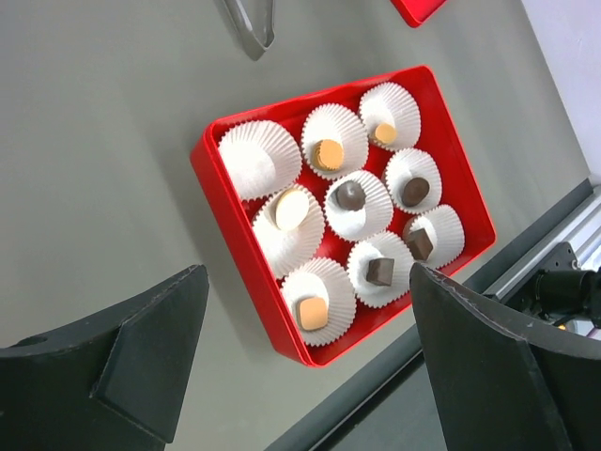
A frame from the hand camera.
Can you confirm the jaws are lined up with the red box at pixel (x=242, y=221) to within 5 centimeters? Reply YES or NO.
NO

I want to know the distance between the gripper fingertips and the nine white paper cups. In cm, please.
19.1

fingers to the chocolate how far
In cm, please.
21.3

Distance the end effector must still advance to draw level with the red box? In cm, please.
9.1

